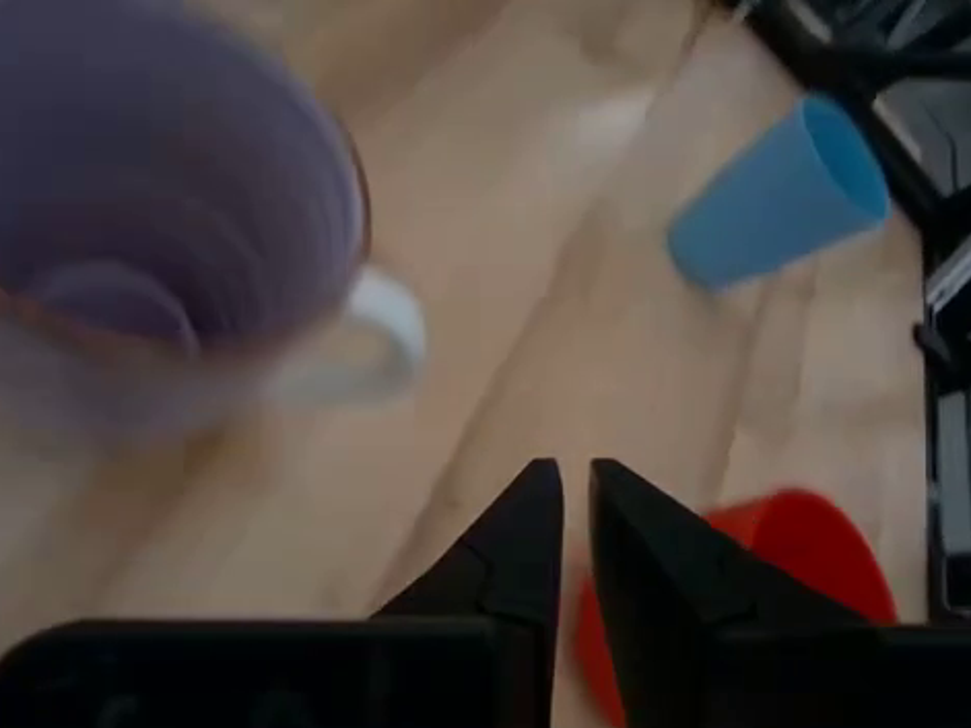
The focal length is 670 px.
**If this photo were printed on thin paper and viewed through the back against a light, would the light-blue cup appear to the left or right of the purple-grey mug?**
left

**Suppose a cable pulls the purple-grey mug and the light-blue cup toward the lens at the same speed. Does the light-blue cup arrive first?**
no

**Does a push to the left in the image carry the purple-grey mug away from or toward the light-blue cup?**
away from

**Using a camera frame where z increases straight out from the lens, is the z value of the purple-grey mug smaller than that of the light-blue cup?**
yes

